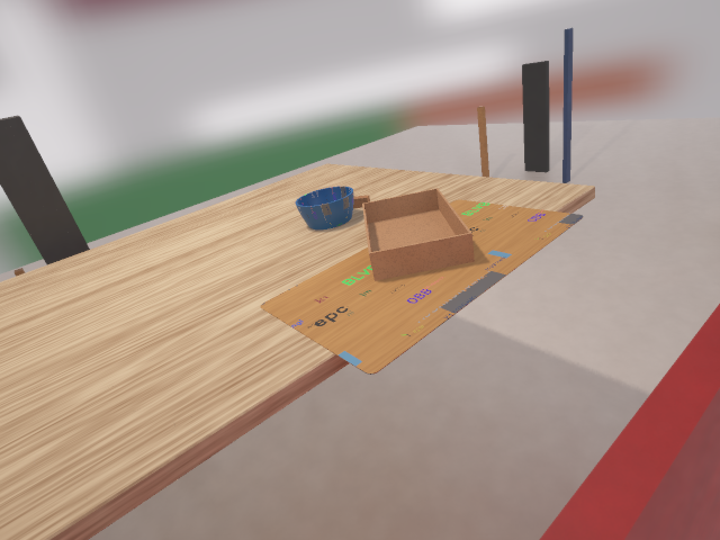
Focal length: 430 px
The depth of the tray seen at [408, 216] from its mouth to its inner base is 4.6 cm.
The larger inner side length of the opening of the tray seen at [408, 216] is 26.1 cm.
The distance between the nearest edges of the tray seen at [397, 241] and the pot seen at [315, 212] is 4.8 cm.
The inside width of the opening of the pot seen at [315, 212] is 12.8 cm.
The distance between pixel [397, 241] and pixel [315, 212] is 22.2 cm.
